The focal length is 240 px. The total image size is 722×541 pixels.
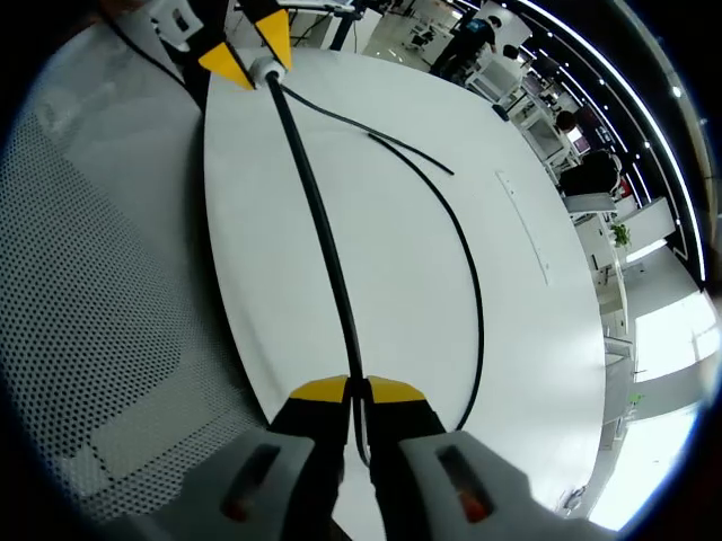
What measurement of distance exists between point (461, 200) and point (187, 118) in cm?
44.1

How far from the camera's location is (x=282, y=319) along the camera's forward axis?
0.201m

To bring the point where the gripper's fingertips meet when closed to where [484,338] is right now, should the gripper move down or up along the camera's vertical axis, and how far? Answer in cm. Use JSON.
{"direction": "down", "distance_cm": 2.5}

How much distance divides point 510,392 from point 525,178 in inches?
23.37

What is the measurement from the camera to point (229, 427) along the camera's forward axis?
131 millimetres

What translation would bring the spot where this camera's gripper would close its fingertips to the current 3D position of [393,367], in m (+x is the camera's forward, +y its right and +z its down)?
(0.101, 0.028, 0.032)

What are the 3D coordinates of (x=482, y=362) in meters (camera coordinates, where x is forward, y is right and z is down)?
(0.272, 0.161, 0.116)

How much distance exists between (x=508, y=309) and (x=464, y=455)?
1.133 ft

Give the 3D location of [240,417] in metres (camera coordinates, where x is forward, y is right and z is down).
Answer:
(0.149, -0.097, 0.115)

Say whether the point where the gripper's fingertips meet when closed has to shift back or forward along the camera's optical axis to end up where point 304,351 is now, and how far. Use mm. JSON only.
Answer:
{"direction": "forward", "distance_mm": 75}

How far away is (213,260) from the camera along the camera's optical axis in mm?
199

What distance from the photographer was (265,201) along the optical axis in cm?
22.7

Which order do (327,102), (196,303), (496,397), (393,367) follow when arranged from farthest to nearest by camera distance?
(327,102), (496,397), (393,367), (196,303)

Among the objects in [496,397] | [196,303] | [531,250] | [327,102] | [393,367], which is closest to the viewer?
[196,303]

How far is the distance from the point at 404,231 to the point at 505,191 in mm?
348

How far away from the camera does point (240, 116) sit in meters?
0.247

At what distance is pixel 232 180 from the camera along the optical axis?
219 millimetres

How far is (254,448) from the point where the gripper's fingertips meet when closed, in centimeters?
8.6

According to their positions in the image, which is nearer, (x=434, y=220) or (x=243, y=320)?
(x=243, y=320)

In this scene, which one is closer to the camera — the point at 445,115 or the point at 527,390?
the point at 527,390

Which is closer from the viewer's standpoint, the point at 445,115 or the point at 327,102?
the point at 327,102

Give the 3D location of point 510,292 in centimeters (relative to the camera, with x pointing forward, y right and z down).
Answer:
(33.7, 24.6, 2.9)

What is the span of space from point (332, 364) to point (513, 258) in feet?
1.191

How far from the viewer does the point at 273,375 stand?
183 millimetres

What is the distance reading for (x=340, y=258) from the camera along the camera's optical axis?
9.46 inches

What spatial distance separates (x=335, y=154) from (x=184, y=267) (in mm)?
225

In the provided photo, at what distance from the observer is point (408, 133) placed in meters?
0.362
